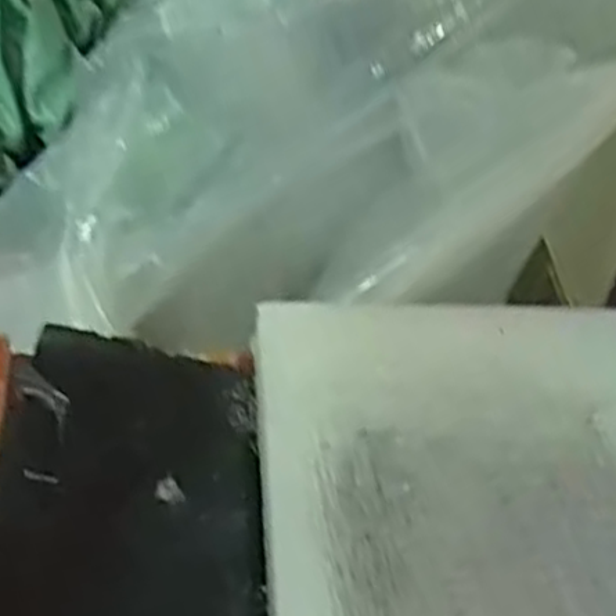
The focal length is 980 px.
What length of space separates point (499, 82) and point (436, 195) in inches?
2.77

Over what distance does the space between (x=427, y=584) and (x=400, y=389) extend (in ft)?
0.35

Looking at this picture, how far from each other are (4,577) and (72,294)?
33.7cm

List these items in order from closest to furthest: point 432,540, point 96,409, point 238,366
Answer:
1. point 432,540
2. point 96,409
3. point 238,366

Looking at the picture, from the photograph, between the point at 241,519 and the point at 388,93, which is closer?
the point at 241,519

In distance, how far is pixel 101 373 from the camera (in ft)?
1.69

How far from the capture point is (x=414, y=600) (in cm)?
43.3

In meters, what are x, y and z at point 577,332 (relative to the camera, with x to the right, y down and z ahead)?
(0.155, 0.014, 0.555)

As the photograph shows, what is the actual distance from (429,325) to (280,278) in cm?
18.6

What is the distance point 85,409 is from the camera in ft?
1.65

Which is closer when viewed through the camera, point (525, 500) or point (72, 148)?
point (525, 500)

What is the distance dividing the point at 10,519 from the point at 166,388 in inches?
4.25

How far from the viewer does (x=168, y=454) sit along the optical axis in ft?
1.67

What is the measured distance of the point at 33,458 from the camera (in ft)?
1.56

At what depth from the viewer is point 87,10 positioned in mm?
1123

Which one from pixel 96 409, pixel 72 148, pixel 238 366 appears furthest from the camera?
pixel 72 148

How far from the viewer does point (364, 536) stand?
454 millimetres

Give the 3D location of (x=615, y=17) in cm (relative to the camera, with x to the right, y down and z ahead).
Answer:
(16.7, -15.7, 54.0)

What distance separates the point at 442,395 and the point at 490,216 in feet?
0.39

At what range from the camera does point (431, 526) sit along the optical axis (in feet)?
1.51

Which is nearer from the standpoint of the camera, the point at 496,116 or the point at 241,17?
the point at 496,116

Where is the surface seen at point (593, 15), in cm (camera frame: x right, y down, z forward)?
(15.6, -15.9, 54.5)

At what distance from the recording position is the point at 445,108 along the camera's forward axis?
0.56 metres
